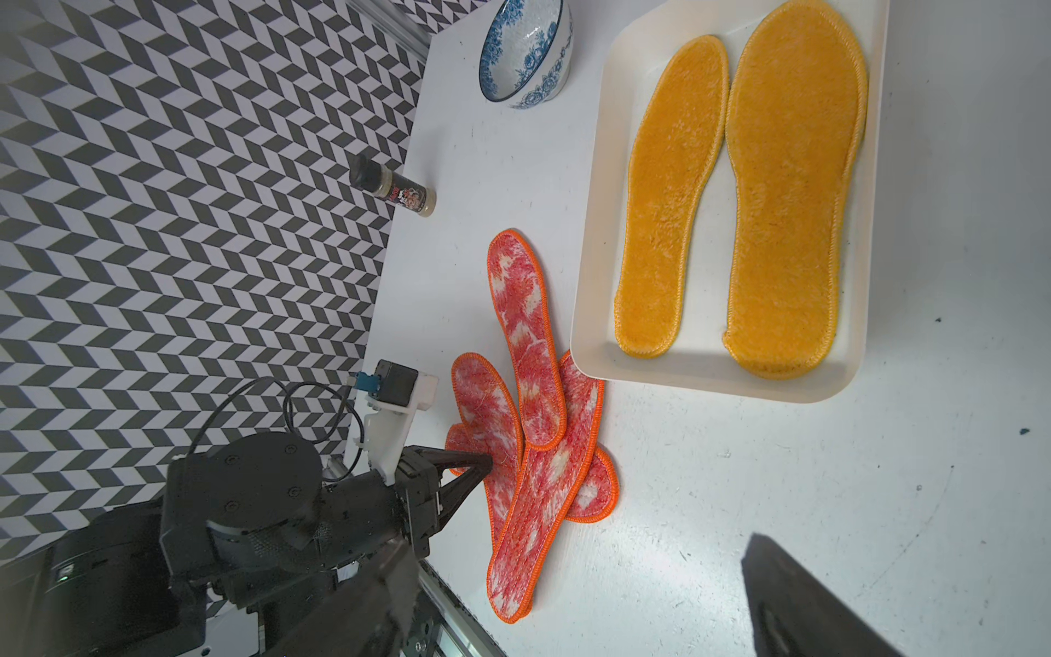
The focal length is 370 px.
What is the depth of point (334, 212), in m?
0.613
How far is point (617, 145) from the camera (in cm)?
31.5
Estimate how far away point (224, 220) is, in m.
0.516
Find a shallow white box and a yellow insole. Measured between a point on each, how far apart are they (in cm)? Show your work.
Shallow white box: pixel (698, 366), depth ≈ 26.2 cm
Yellow insole: pixel (680, 131), depth ≈ 28.6 cm
Gap in the image plane ≈ 16.9 cm
Depth gap = 28.6 − 26.2 = 2.4 cm
Total distance = √(gap in the image plane² + depth gap²) = √(16.9² + 2.4²) = 17.1 cm
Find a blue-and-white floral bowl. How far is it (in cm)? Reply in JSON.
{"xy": [527, 49], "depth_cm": 41.4}
